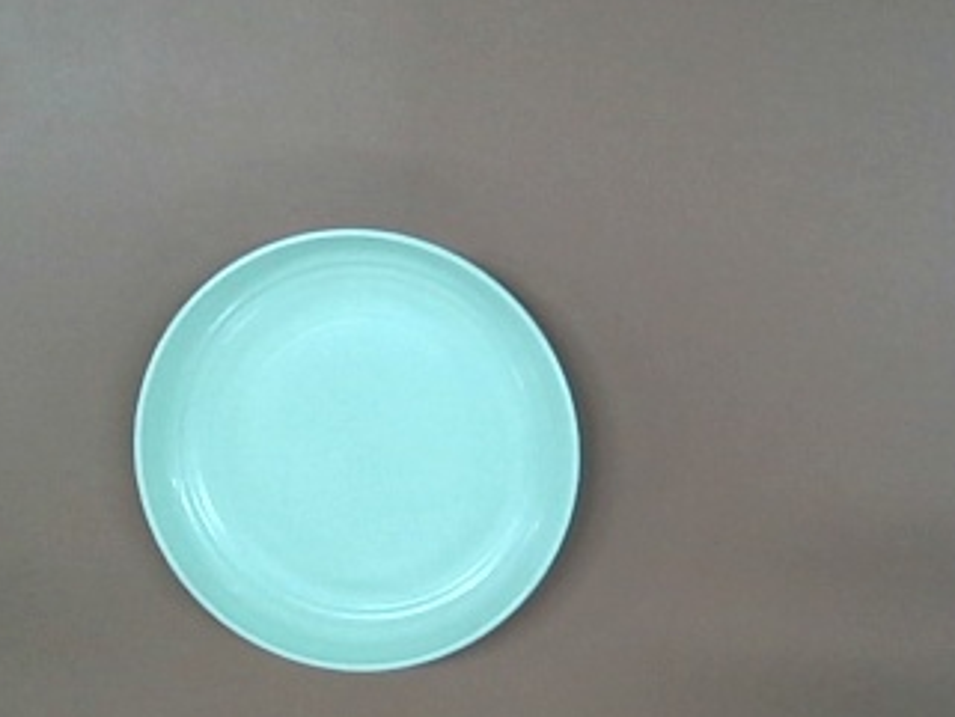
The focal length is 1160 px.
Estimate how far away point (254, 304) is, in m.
0.52
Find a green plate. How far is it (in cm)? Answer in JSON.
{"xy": [352, 429], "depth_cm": 52.9}
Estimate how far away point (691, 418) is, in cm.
52.4
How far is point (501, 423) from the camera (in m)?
0.52
